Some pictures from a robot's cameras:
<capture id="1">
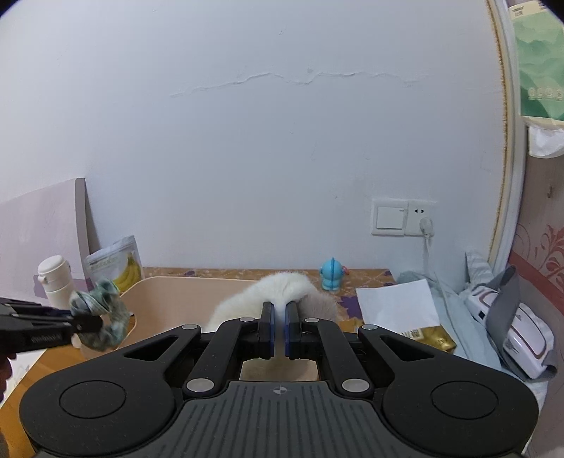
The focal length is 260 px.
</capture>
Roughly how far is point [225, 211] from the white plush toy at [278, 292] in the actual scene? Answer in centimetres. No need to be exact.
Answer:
~50 cm
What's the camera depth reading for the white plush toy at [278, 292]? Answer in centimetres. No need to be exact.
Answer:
~14 cm
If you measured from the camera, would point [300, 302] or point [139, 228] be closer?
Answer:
Point [300, 302]
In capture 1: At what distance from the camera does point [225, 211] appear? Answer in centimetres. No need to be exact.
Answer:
~61 cm
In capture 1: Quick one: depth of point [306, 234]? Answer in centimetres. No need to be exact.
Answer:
~62 cm
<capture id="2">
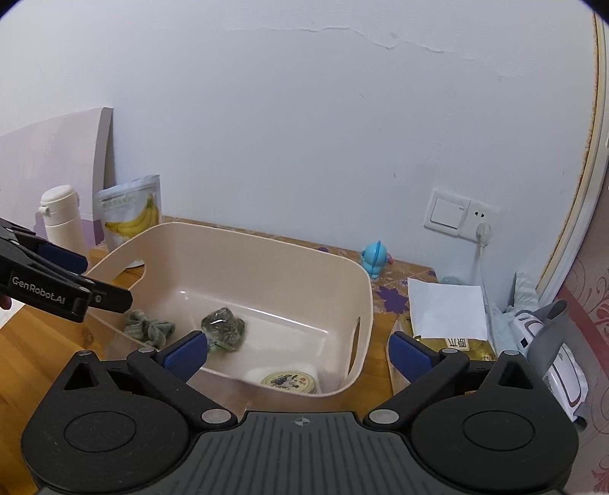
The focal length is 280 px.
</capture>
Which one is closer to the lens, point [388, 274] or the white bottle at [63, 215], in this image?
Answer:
The white bottle at [63, 215]
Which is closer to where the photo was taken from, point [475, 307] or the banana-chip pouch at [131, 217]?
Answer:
Point [475, 307]
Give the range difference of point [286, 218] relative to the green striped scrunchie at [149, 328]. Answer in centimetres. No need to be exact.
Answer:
~31 cm
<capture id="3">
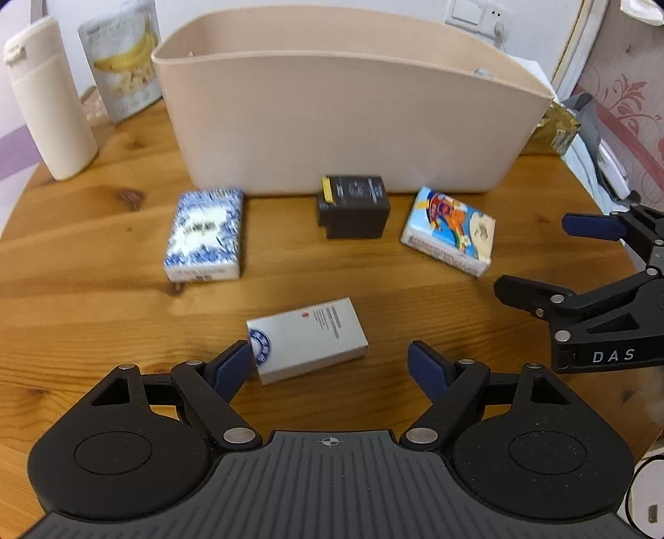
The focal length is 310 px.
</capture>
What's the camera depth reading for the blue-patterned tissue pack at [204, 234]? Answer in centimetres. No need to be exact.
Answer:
~18 cm
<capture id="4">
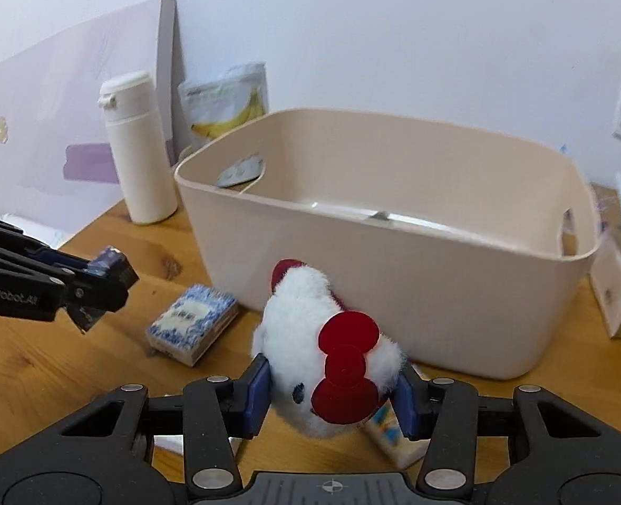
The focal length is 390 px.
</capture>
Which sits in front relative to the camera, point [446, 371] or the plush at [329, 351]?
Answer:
The plush at [329, 351]
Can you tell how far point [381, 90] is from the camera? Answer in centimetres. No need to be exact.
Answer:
~59 cm
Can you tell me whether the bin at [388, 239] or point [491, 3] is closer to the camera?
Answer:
The bin at [388, 239]
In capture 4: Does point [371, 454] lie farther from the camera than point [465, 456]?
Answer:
Yes
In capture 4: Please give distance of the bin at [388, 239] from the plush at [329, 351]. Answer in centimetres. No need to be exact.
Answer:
~10 cm
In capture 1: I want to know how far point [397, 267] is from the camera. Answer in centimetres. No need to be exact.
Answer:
~64 cm
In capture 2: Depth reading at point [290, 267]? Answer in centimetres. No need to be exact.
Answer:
~37 cm
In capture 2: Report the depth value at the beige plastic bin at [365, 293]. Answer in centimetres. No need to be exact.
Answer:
~30 cm
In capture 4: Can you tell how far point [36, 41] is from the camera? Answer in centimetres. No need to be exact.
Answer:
~81 cm
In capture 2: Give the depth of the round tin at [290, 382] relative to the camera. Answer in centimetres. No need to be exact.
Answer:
~26 cm
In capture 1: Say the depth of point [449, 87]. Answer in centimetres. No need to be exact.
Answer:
~44 cm
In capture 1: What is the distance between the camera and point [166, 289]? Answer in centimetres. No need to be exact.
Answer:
~41 cm
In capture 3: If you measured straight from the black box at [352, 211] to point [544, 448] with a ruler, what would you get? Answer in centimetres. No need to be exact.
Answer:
~17 cm
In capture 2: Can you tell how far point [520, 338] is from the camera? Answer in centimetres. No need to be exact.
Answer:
~40 cm
